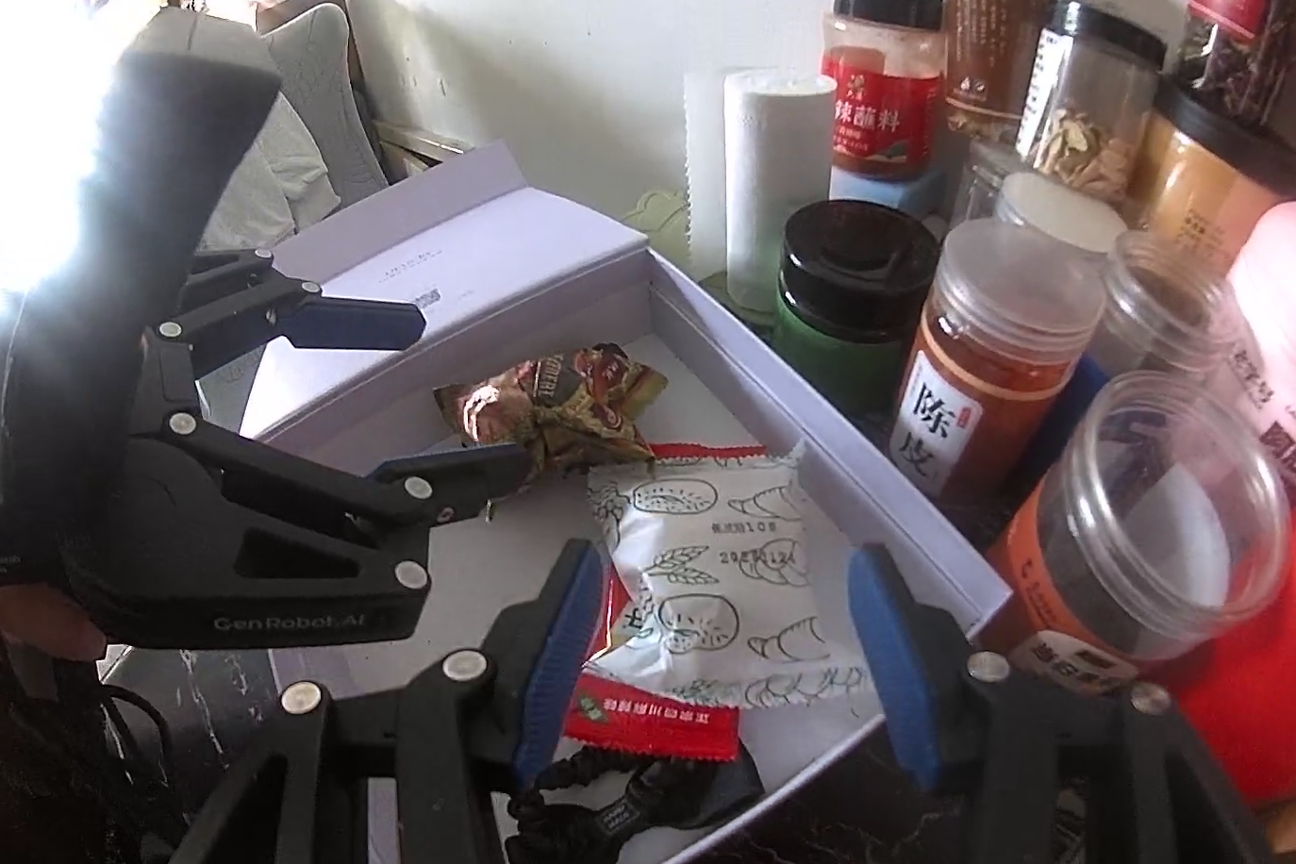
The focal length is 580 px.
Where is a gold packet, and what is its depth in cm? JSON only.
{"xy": [557, 408], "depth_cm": 19.9}
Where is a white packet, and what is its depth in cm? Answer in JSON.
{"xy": [727, 569], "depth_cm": 17.4}
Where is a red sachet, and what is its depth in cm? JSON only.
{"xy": [652, 729], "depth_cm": 17.7}
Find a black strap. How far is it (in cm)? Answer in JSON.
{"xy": [614, 805], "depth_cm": 15.8}
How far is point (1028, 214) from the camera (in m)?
0.19
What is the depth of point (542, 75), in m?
0.52
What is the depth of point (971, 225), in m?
0.19
